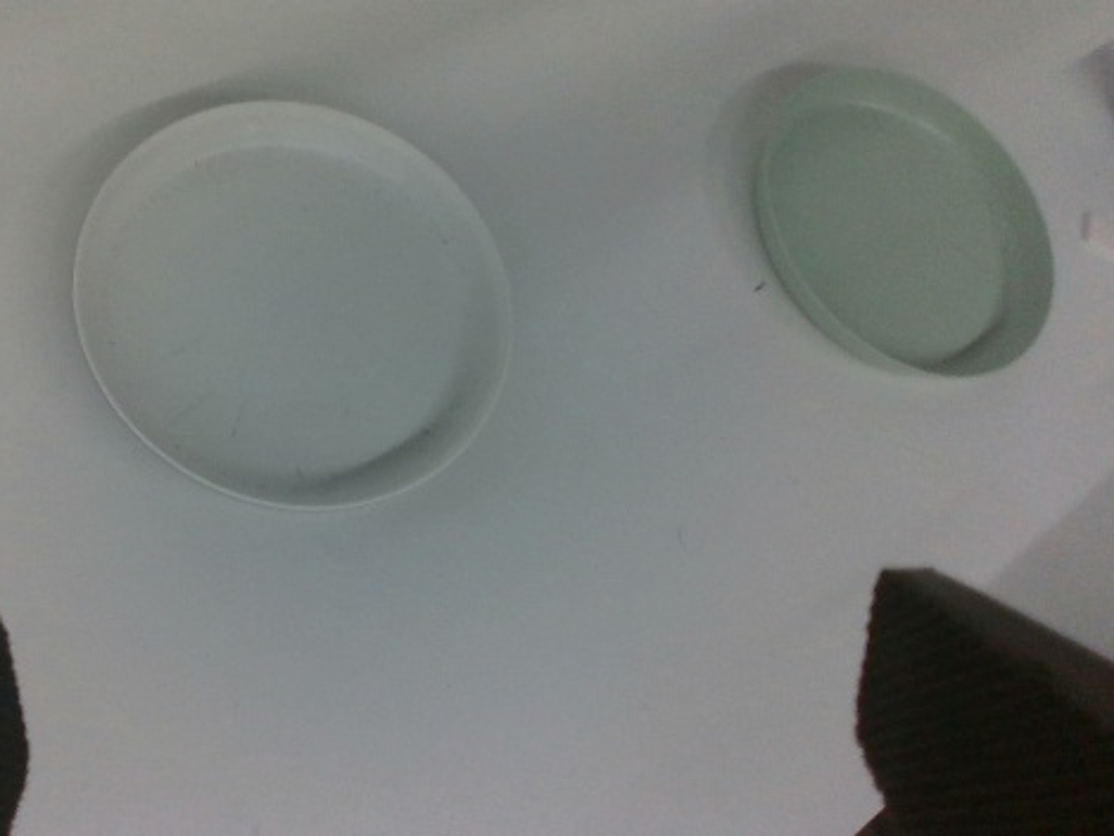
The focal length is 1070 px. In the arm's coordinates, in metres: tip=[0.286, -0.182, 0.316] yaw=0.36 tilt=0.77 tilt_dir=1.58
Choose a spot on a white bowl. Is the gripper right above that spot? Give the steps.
White bowl: at (290, 305)
Going straight down, the gripper lands at: (156, 762)
Error right in the picture ~ 0.051 m
Error up in the picture ~ 0.190 m
Picture right, in the arm's axes = (cos(yaw), sin(yaw)) = (cos(0.36), sin(0.36)) = (0.936, 0.352)
Picture up, in the arm's axes = (-sin(yaw), cos(yaw)) = (-0.352, 0.936)
Move = error right * picture right + error up * picture up = 0.051 * (0.936, 0.352) + 0.190 * (-0.352, 0.936) = (-0.019, 0.196) m
Target = tip + move = (0.286, -0.182) + (-0.019, 0.196) = (0.267, 0.014) m
Distance to move = sqrt((-0.019)**2 + 0.196**2) = 0.197 m
Lined up (within 0.02 m)? 0.197 >= 0.02, so no
